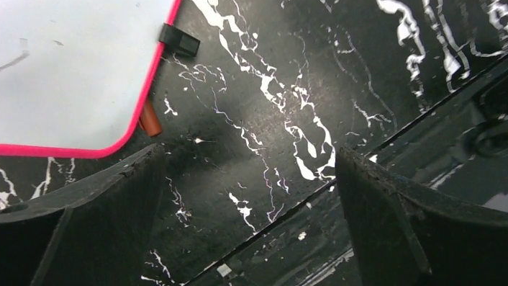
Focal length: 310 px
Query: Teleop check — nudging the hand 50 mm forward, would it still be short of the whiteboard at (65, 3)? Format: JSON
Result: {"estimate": true}
